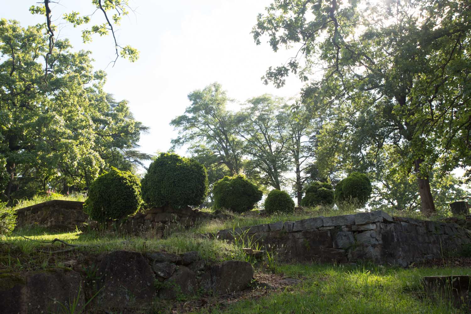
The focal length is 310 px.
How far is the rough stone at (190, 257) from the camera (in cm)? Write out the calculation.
Endpoints: (181, 261), (199, 256)
Physical span ≈ 29.3 cm
Apparent span = √((199 − 181)² + (261 − 256)²) = 19 px
Depth = focal length × physical span / apparent span = 310 × 29.3 / 19 = 478.1 cm
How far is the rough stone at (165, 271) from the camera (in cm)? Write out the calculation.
Endpoints: (152, 266), (176, 266)
Physical span ≈ 34.2 cm
Apparent span = 176 − 152 = 24 px
Depth = focal length × physical span / apparent span = 310 × 34.2 / 24 = 441.8 cm
